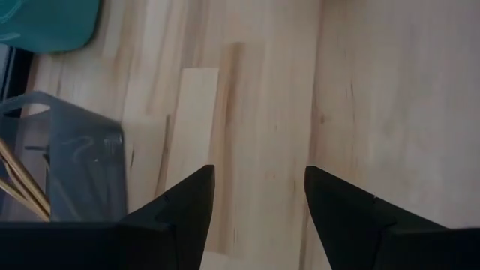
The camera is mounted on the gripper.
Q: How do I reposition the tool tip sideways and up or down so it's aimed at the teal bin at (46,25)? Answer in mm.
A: left 218 / up 80
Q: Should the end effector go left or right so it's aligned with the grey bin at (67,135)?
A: left
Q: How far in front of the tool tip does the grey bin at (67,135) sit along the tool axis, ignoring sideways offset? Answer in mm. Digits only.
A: 96
